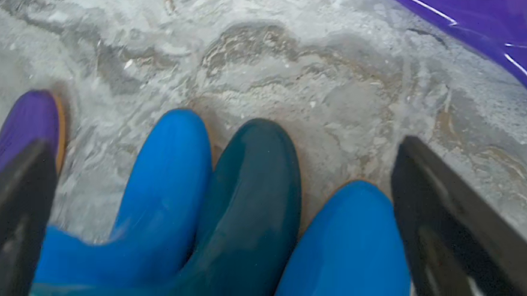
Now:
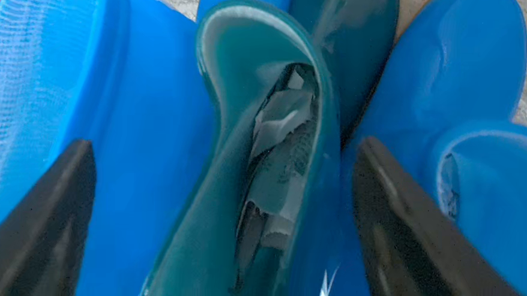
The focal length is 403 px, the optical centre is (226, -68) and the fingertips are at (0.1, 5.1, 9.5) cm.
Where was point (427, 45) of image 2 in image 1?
[313, 264]
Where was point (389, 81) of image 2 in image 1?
[282, 294]
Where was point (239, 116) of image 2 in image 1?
out of view
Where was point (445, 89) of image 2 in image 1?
out of view
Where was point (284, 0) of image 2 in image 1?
[197, 199]
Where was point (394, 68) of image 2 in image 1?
[286, 283]
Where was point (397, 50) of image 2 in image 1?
[290, 263]
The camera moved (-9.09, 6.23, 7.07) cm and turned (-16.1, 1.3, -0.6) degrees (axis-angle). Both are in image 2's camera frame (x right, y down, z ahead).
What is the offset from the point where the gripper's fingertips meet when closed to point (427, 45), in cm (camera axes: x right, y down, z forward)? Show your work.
Match in image 1: (313, 264)
Lens distortion: small
Corrected for the turn = (313, 264) rotated by (16.1, -1.3, 0.6) degrees = (288, 106)
Shift in x = 288 - 427 = -139 px
Pixels from centre = 288 - 226 = 62 px
Depth = (focal length × move right - pixels from centre × move ahead) / shift = (403 × (-9.09) - 62 × 7.07) / (-139) = (-3663.27 - 438.34) / (-139) = -4101.61 / (-139) = 29.5 cm
Right of the camera ≈ 14.8 cm
Down from the camera ≈ 7.8 cm
From the fingertips = (right, down, depth) - fingertips = (14.8, 7.8, 29.5) - (0.1, 5.1, 9.5) = (14.7, 2.7, 20.0) cm
Is that point where the fingertips would close? no
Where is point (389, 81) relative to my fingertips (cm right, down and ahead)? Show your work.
Match in image 1: (282, 294)
Lens distortion: small
Corrected for the turn = (282, 294) rotated by (16.1, -1.3, 0.6) degrees = (261, 127)
Shift in x = 261 - 389 = -128 px
Pixels from centre = 261 - 226 = 35 px
Depth = (focal length × move right - pixels from centre × move ahead) / shift = (403 × (-9.09) - 35 × 7.07) / (-128) = (-3663.27 - 247.45) / (-128) = -3910.72 / (-128) = 30.6 cm
Right of the camera ≈ 12.4 cm
Down from the camera ≈ 10.6 cm
From the fingertips = (right, down, depth) - fingertips = (12.4, 10.6, 30.6) - (0.1, 5.1, 9.5) = (12.3, 5.5, 21.1) cm
Is that point where the fingertips would close? no
